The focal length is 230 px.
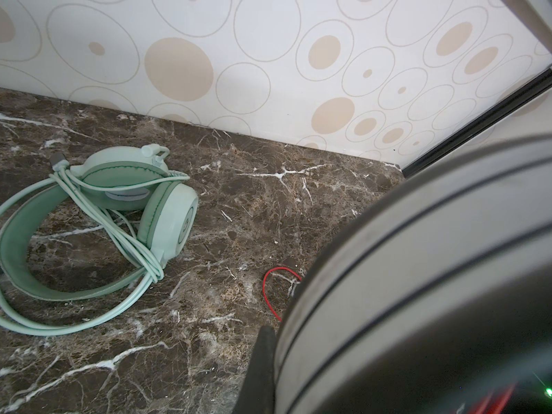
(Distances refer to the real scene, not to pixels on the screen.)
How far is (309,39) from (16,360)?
0.542 m

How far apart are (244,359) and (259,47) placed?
453mm

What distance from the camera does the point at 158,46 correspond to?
1.147 ft

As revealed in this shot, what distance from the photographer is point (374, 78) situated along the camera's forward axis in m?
0.473

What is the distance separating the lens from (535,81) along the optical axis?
54.7 cm

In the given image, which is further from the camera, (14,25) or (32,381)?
(14,25)

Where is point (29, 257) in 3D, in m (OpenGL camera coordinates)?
(-0.296, -0.056, -0.284)

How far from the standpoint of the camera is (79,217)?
323 millimetres

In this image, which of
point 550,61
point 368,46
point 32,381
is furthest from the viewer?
point 550,61

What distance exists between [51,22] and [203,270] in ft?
1.197

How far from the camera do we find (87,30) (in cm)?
31.7

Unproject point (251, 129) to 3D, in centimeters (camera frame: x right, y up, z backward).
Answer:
(-5.6, 16.4, -52.7)

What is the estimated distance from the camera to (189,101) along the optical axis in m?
0.437

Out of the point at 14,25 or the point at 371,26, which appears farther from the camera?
the point at 371,26

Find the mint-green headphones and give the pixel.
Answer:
(96, 229)

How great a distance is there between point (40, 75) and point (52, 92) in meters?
0.027

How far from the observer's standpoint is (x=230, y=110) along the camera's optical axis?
475mm

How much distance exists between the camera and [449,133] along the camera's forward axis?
0.693m
